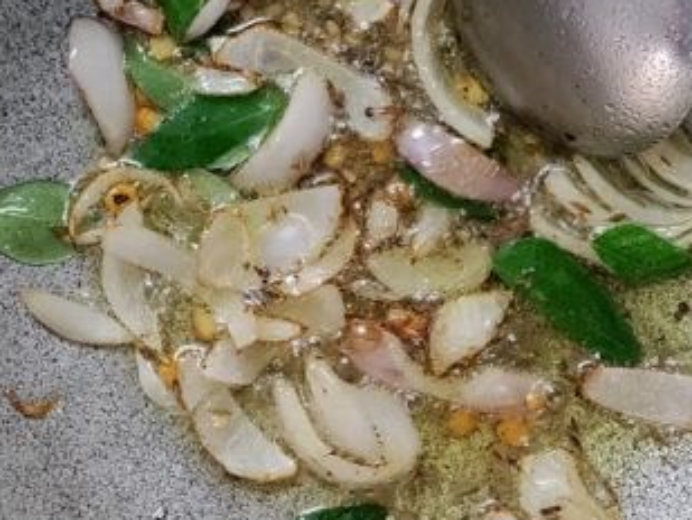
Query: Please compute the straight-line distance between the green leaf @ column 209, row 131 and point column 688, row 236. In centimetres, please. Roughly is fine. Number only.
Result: 8
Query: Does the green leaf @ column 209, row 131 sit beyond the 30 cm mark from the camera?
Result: Yes
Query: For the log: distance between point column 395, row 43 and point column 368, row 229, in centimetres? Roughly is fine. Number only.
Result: 3
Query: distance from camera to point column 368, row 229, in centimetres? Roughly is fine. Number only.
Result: 46
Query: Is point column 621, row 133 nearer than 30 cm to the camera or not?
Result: No
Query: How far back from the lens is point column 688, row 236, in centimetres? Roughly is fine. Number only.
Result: 46
